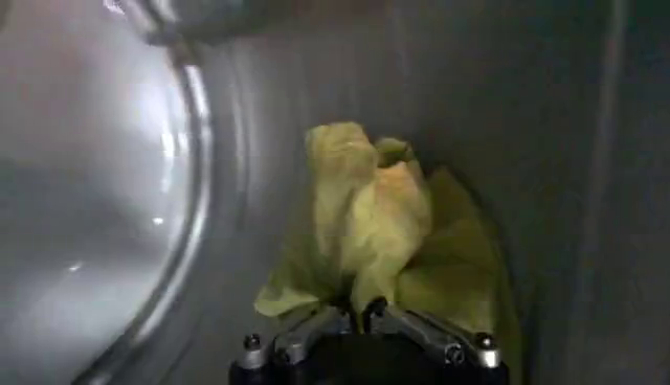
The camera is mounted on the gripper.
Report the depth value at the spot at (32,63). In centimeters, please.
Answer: Approx. 37.5 cm
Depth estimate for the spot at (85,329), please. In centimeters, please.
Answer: Approx. 44.0 cm
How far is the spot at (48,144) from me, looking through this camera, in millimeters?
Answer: Approx. 399 mm
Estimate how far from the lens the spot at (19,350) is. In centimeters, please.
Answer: Approx. 40.4 cm
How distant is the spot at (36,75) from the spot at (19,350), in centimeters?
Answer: Approx. 31.8 cm
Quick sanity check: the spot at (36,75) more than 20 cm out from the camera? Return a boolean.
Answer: True
